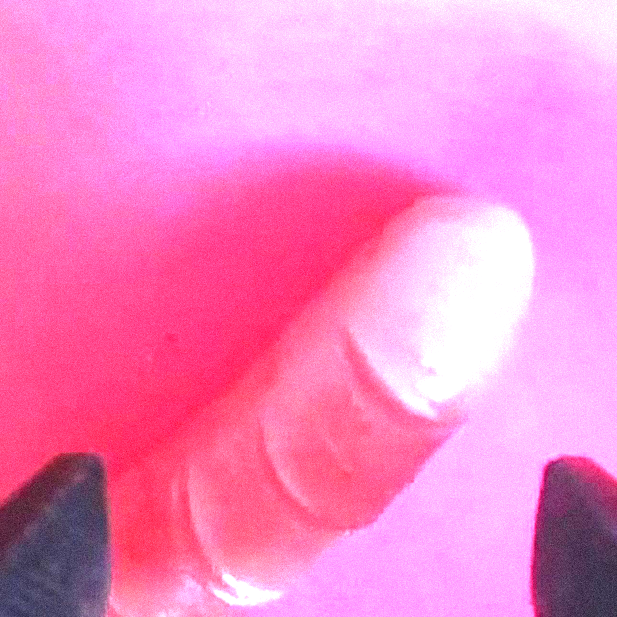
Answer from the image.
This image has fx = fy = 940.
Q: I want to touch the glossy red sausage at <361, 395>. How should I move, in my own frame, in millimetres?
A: right: 4 mm, up: 16 mm, forward: 4 mm
